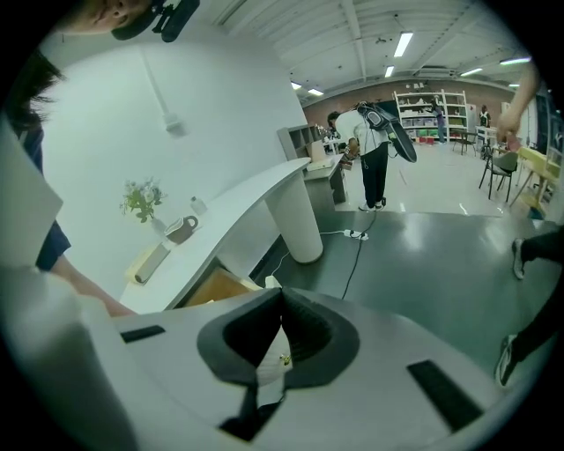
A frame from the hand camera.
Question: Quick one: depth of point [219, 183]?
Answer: 0.86 m.

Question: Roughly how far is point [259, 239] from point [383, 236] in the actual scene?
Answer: 1.09 m.

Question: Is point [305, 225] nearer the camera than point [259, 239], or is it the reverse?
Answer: Point [305, 225].

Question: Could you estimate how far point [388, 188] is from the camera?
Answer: 1.87 m.

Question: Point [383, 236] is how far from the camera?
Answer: 0.96 m.

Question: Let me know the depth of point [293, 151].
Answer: 1.36 m.

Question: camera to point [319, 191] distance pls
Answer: 1.50 m.

